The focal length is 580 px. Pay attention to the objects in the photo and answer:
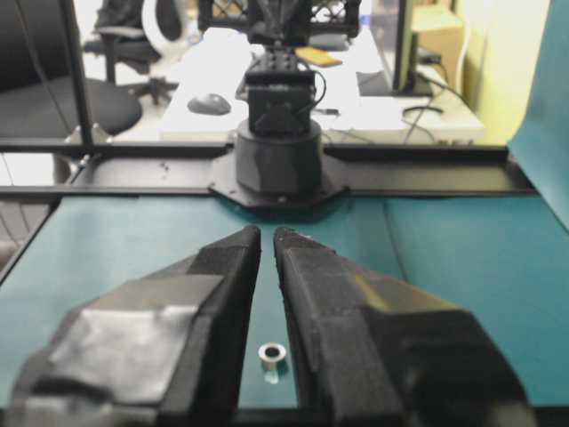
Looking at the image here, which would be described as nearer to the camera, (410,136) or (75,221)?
(75,221)

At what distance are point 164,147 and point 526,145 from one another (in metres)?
0.508

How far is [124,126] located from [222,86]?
1.169 ft

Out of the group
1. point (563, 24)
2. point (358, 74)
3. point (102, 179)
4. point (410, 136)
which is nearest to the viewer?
point (563, 24)

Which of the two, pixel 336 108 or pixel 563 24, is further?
pixel 336 108

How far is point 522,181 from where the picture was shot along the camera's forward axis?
791mm

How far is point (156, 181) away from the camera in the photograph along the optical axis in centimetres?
78.9

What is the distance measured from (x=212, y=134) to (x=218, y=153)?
193mm

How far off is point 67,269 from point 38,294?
0.150 feet

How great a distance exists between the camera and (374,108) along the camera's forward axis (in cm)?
112.9

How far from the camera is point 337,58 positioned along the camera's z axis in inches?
56.25

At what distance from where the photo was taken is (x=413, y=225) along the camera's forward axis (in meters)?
0.689

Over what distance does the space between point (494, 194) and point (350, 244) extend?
236 millimetres

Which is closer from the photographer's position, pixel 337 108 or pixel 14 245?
pixel 14 245

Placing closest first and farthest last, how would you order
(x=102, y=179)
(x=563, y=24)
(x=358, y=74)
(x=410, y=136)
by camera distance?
1. (x=563, y=24)
2. (x=102, y=179)
3. (x=410, y=136)
4. (x=358, y=74)

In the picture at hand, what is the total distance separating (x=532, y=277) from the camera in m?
0.602

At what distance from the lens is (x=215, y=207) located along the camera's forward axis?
72.5cm

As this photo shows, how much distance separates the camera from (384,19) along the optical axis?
1307mm

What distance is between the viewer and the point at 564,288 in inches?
23.06

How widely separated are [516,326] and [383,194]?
0.264 metres

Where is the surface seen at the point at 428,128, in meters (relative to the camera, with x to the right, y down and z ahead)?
(0.271, -0.171, 1.058)

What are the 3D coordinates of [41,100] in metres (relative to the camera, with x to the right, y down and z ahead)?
(-0.656, -0.331, 1.582)

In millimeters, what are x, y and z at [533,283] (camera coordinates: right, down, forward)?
(260, 63, 594)
